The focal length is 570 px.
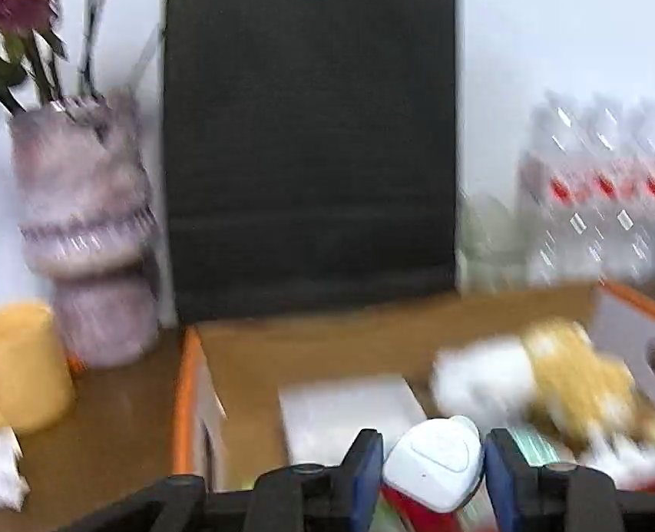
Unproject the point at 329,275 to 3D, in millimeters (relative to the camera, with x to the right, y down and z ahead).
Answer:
(1, 9, 505)

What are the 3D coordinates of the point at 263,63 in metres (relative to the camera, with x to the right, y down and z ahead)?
(-0.057, -0.167, 0.455)

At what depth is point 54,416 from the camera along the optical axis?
16.79 inches

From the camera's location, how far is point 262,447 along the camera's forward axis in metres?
0.377

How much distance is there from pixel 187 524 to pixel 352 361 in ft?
1.113

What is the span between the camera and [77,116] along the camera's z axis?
43.4 cm

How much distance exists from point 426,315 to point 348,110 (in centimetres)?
18.4

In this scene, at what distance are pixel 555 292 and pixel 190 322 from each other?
1.021 feet

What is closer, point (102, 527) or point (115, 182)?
point (102, 527)

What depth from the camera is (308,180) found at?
0.482 m

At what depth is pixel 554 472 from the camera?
9.6 cm

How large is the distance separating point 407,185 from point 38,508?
385mm

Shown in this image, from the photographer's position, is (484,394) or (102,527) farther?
(484,394)

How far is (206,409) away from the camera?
345 millimetres

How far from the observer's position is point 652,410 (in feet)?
1.200

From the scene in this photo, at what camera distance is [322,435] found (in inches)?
12.58

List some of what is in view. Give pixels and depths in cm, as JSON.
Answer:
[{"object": "small white pod", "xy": [435, 464], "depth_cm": 14.3}, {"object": "yellow mug", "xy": [9, 368], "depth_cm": 39.4}]

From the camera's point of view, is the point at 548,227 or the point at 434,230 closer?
the point at 434,230
